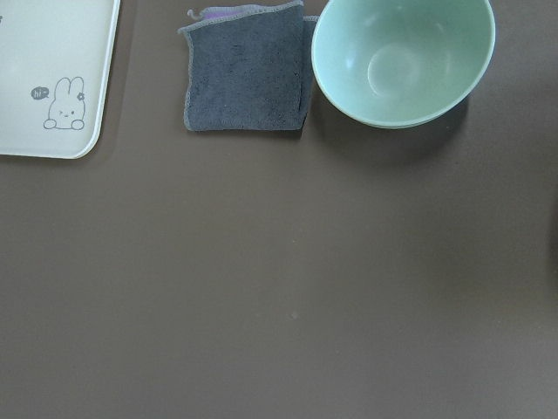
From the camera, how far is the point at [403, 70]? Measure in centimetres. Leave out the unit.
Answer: 35.0
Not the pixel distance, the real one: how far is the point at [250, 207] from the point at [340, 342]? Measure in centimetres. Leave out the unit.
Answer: 14.7
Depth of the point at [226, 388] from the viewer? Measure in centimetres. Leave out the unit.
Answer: 37.4
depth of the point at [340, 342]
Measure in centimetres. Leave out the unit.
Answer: 34.8
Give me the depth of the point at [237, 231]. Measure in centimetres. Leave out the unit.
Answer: 38.8
